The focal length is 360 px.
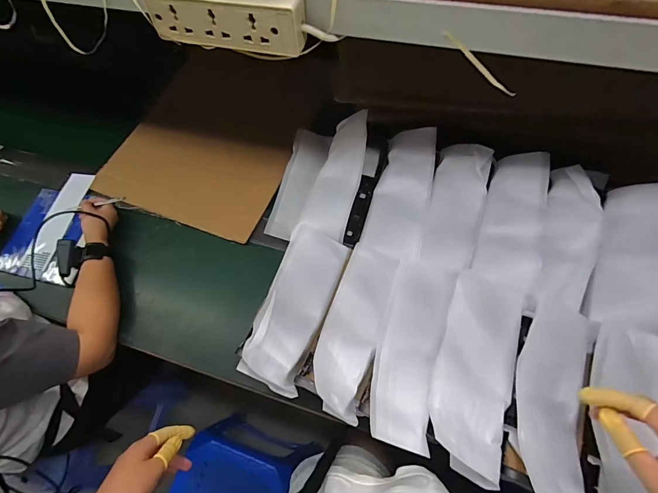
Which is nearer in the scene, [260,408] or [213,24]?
[213,24]

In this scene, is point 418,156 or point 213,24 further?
point 418,156

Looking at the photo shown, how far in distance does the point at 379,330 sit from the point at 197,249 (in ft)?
1.54

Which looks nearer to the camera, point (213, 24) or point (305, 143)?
point (213, 24)

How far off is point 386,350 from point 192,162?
2.157 feet

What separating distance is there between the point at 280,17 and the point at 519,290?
1.549 ft

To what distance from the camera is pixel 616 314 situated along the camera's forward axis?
510mm

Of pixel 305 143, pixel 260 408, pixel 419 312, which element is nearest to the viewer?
pixel 419 312

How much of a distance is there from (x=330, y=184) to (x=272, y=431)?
3.248 ft

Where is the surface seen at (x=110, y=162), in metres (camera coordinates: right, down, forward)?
(-0.534, -0.205, 0.829)

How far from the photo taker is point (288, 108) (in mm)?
904

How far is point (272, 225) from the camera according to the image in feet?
2.26

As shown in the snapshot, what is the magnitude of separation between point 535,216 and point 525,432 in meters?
0.31

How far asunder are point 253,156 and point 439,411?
28.04 inches

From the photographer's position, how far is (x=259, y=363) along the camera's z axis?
458 mm

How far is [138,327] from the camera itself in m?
0.67

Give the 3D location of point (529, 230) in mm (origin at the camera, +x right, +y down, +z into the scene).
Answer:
(304, -24, 567)

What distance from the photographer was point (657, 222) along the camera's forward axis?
1.749 feet

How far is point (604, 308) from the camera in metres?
0.52

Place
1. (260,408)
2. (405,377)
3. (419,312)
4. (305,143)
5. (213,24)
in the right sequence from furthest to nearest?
1. (260,408)
2. (305,143)
3. (419,312)
4. (405,377)
5. (213,24)

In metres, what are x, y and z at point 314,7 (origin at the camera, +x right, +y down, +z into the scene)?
(-0.015, -0.236, 0.350)

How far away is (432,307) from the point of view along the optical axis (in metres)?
0.52

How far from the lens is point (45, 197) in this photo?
0.79m
